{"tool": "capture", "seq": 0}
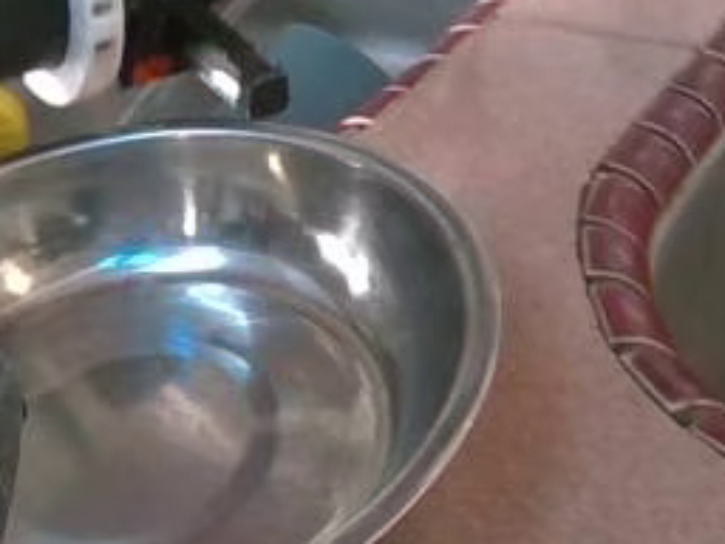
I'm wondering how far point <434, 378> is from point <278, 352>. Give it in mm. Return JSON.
{"result_mm": 48}

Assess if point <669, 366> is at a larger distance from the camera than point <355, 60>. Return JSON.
{"result": false}

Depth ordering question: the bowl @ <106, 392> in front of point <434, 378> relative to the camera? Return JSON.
{"result": false}

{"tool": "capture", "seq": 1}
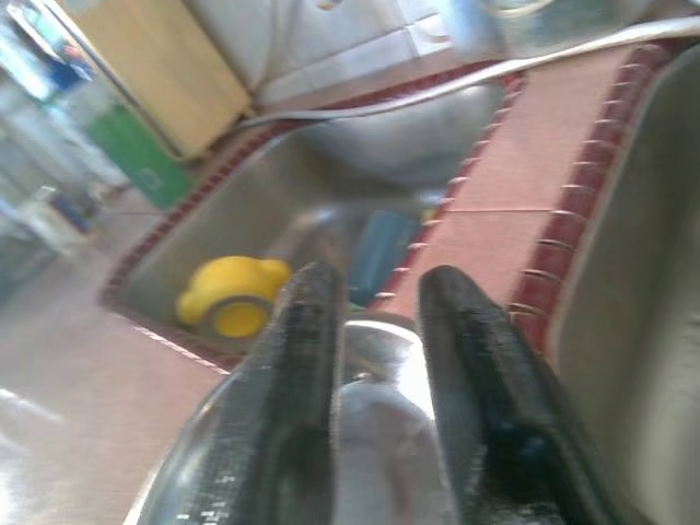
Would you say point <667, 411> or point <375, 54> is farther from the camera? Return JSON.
{"result": "point <375, 54>"}

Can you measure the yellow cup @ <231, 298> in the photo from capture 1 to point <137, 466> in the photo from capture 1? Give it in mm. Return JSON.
{"result_mm": 264}

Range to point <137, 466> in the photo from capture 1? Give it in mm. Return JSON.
{"result_mm": 238}

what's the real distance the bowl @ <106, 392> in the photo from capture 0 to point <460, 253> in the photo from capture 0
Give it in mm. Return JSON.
{"result_mm": 81}

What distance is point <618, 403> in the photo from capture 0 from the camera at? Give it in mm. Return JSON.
{"result_mm": 214}

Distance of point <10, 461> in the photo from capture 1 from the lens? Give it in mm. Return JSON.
{"result_mm": 314}

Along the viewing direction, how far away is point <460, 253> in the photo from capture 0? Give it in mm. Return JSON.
{"result_mm": 210}

